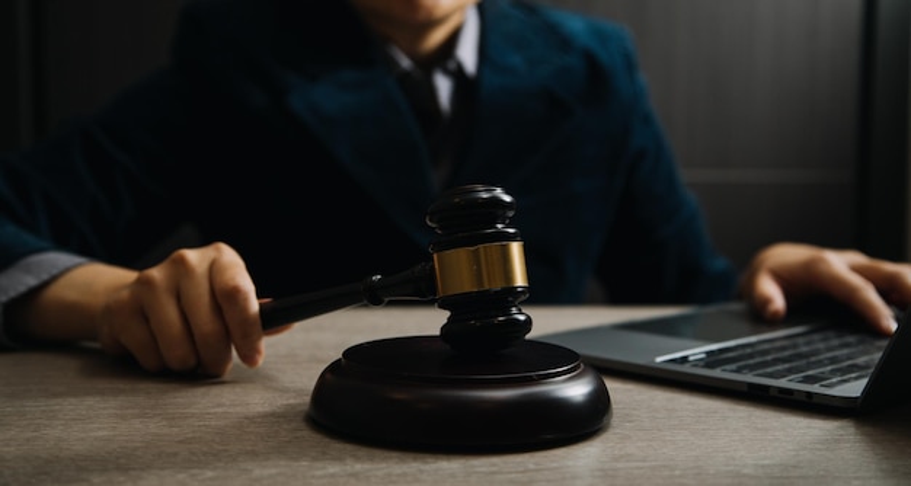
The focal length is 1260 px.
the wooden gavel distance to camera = 30.9 inches
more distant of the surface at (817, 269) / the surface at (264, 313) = The surface at (817, 269)
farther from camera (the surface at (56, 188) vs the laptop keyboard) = The surface at (56, 188)
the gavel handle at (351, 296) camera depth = 33.0 inches
